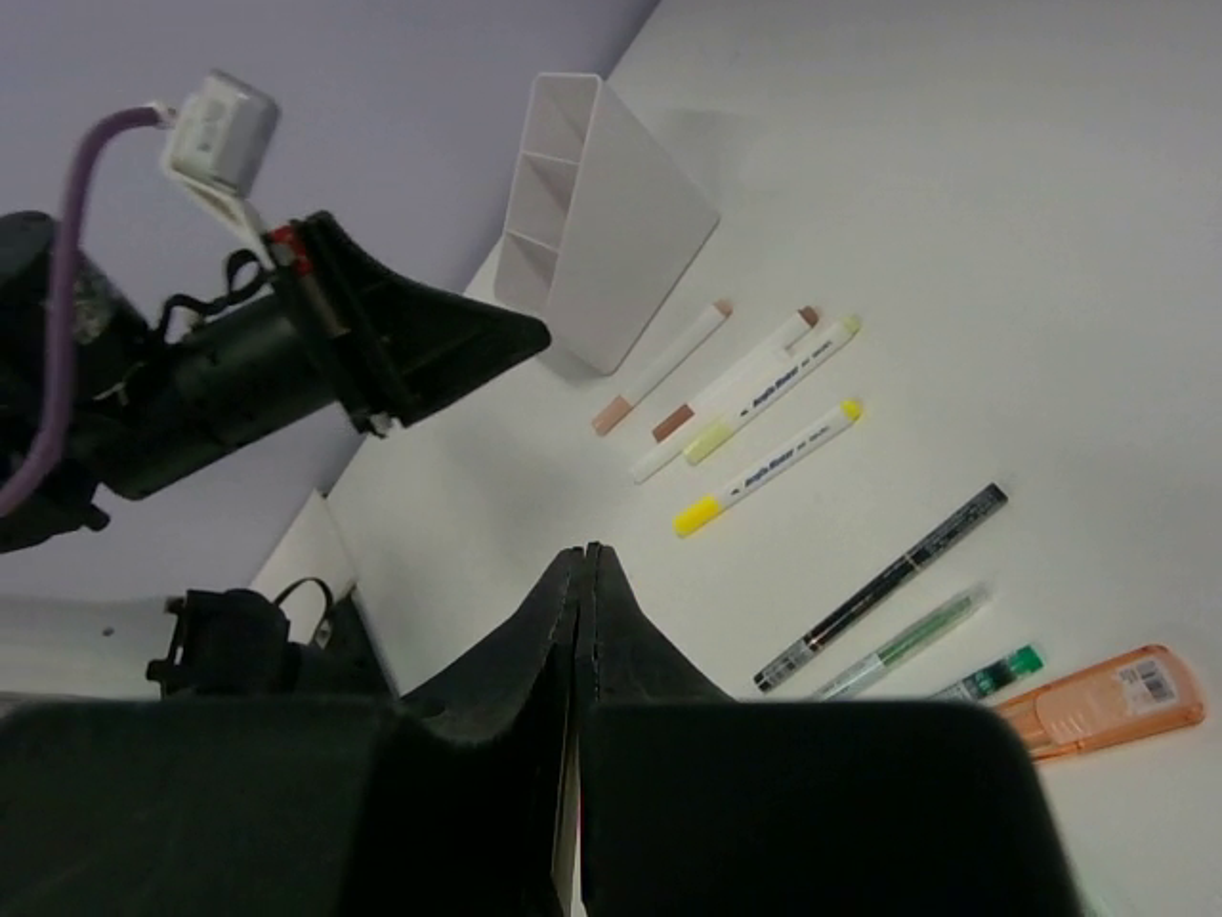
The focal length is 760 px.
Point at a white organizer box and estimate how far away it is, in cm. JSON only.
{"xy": [608, 220], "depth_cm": 48.4}
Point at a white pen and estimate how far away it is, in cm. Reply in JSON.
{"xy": [837, 419], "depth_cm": 39.1}
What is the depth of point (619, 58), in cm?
76.2
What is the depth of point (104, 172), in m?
0.60
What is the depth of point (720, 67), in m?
0.62
